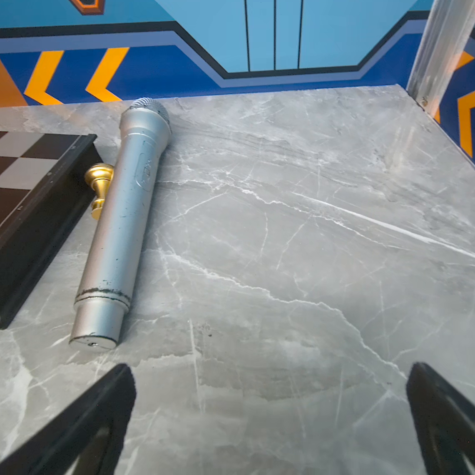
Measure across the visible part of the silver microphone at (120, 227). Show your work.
True size ≈ 21.7 cm
Edges: (90, 349), (153, 100)
Size in the image = sqrt((153 - 90)^2 + (349 - 100)^2) = 257 px
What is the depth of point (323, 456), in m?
0.143
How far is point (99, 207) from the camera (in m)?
0.232
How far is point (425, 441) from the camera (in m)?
0.084
